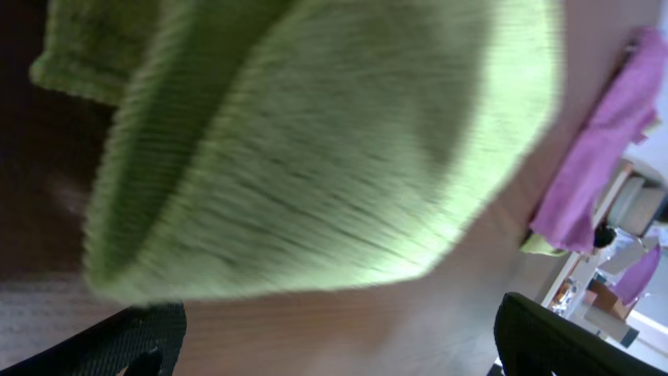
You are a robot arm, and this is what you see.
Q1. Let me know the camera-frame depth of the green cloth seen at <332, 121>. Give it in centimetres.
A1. 7.7 centimetres

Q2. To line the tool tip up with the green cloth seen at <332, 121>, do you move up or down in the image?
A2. Up

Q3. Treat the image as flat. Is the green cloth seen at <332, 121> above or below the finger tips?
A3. Above

